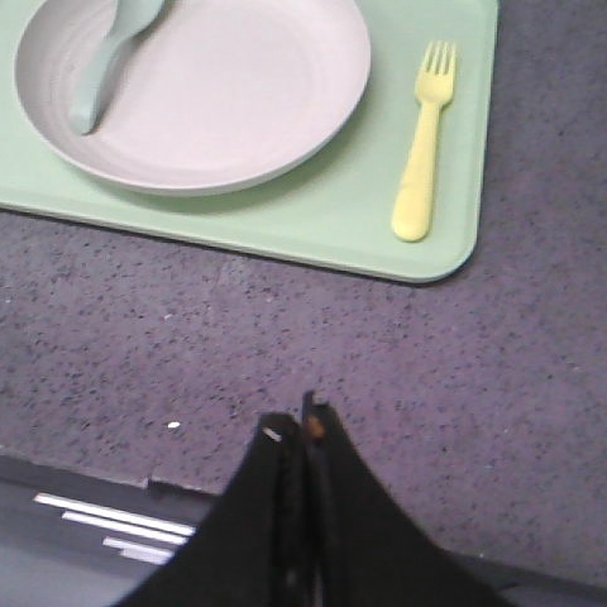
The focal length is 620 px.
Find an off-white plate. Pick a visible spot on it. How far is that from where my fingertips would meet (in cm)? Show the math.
Where the fingertips would meet: pixel (304, 459), depth ~ 11.7 cm
Off-white plate: pixel (234, 89), depth ~ 42.1 cm
Ahead = object depth - fingertip depth = 42.1 - 11.7 = 30.4 cm
Right of the fingertips ~ -3.9 cm
Down from the fingertips ~ -16.6 cm
Distance = sqrt(ahead**2 + right**2 + down**2) = sqrt(30.4**2 + (-3.9)**2 + (-16.6)**2) = 34.9 cm
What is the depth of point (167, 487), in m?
0.300
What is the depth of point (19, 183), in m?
0.380
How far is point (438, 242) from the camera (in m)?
0.361
